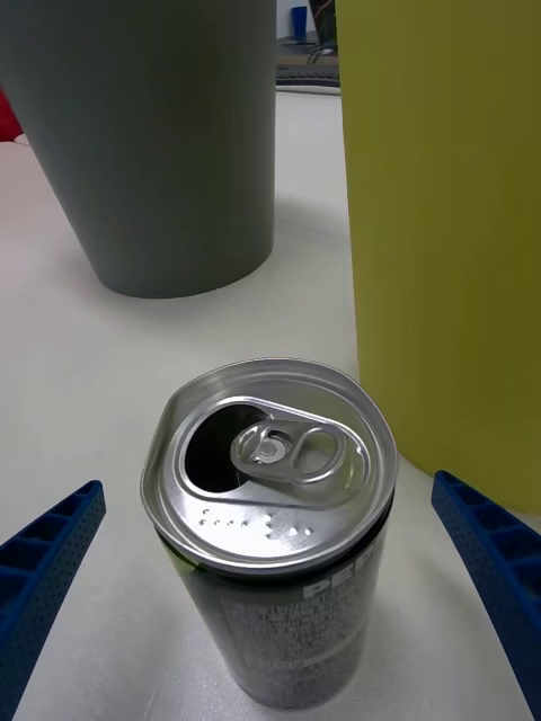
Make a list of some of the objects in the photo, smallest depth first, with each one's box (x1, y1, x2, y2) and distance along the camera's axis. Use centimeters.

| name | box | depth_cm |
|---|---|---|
| silver soda can | [141, 358, 398, 709] | 8.6 |
| yellow container | [337, 0, 541, 513] | 10.5 |
| gray bucket | [0, 0, 275, 297] | 24.9 |
| blue cup | [291, 6, 308, 41] | 207.2 |

